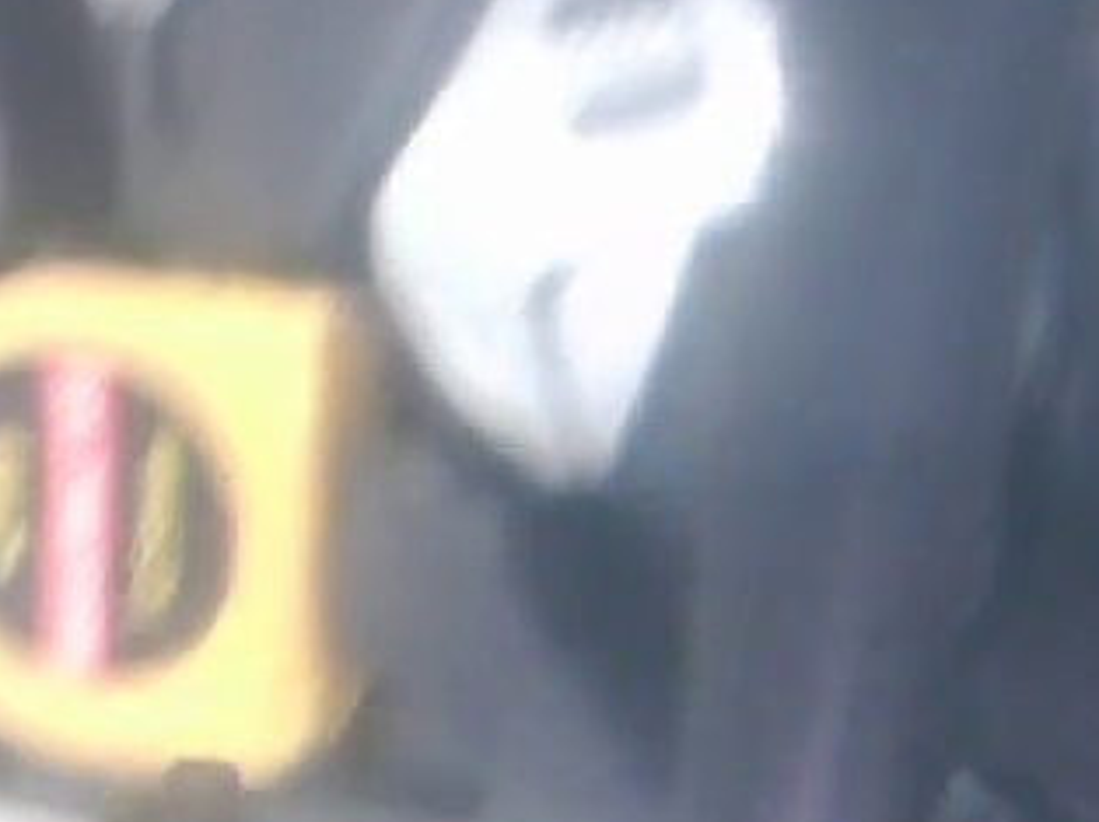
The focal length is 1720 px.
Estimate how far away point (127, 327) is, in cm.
18.9
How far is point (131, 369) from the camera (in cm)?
19.0
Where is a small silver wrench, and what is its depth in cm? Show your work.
Location: (593, 190)
Endpoints: (477, 22), (780, 141)
Size in the image = √((780 − 477)² + (141 − 22)²) = 326 px
True size ≈ 3.3 cm
Distance = focal length × true size / size in the image = 1720 × 3.3 / 326 = 17.4 cm
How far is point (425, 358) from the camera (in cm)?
18.3
